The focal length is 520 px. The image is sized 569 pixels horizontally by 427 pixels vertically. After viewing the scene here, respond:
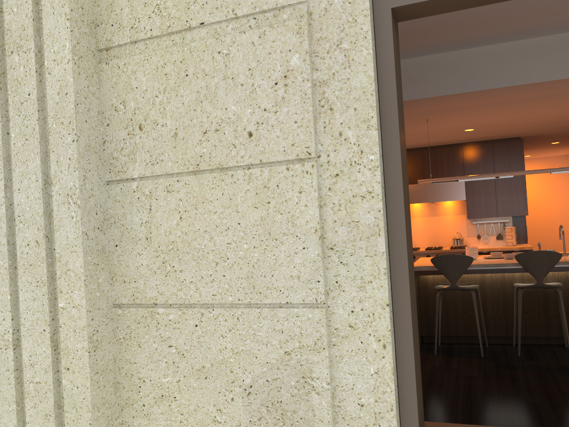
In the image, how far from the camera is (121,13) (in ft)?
7.36

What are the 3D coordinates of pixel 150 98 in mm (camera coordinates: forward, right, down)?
(2186, -559, -481)

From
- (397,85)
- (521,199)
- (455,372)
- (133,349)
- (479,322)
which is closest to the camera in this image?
(397,85)

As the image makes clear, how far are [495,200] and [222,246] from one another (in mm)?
7010

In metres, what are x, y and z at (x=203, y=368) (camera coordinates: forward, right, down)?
(2.09, -0.32, 0.62)

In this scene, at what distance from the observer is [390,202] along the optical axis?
188cm

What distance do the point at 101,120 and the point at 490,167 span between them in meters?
7.10

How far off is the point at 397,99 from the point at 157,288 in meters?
1.22

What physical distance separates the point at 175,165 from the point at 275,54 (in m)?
0.60

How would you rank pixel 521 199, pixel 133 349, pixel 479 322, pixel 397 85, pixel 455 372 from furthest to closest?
pixel 521 199 > pixel 479 322 > pixel 455 372 > pixel 133 349 > pixel 397 85

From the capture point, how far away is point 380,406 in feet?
6.03

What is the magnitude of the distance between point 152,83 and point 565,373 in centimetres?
426

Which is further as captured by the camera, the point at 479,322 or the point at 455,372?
the point at 479,322

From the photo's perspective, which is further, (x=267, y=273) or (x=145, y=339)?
(x=145, y=339)

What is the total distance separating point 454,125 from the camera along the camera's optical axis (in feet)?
21.9

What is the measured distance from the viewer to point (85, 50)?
2.22m

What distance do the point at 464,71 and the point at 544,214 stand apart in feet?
25.1

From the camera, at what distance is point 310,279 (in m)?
1.91

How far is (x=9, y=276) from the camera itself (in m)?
2.30

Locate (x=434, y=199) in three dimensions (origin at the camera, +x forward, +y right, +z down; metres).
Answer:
(8.41, 2.43, -0.23)

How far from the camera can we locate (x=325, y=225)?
6.29 feet

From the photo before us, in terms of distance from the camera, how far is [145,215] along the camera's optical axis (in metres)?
2.20

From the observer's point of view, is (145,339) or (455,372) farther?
(455,372)
